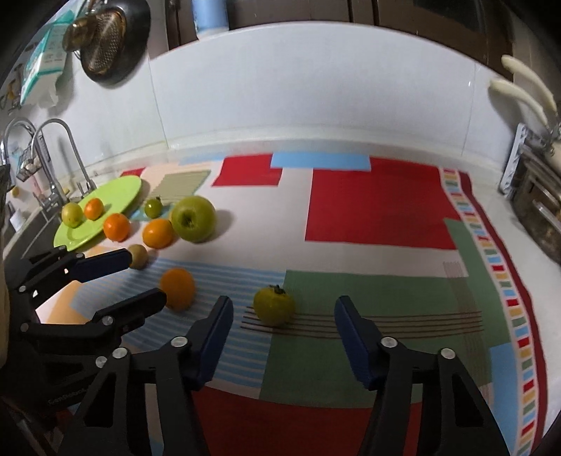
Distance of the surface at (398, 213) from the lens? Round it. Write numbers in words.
twenty-three centimetres

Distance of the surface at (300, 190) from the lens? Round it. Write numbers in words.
twenty-eight centimetres

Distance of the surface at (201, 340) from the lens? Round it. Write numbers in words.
seven centimetres

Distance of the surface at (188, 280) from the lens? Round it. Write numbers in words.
sixteen centimetres

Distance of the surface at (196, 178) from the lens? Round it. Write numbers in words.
thirty-three centimetres

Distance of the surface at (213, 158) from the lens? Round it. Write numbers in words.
thirty-six centimetres

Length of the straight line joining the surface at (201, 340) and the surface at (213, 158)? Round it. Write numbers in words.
thirty-six centimetres

